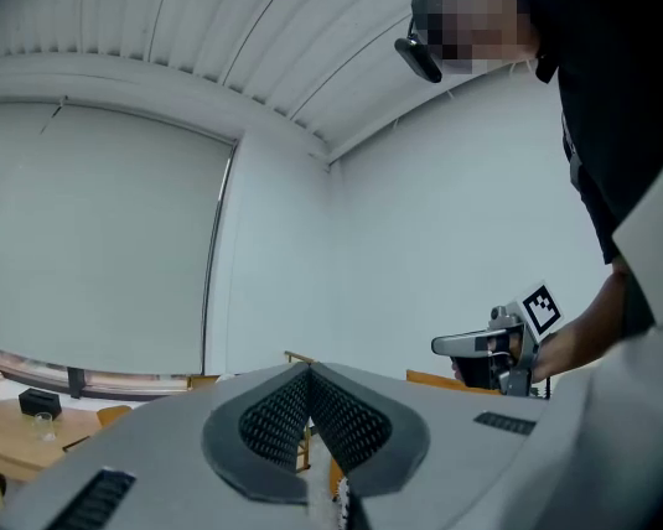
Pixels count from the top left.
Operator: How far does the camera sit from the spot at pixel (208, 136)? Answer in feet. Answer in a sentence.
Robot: That's 4.2 ft.
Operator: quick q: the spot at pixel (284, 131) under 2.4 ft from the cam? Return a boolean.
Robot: false
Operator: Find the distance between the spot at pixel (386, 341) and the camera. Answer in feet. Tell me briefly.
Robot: Somewhere near 4.4 ft.
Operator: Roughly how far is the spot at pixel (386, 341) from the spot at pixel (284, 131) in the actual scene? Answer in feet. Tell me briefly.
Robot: Straight line: 6.7 ft.
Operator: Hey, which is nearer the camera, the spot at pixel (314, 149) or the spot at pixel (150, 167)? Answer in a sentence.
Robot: The spot at pixel (150, 167) is closer to the camera.
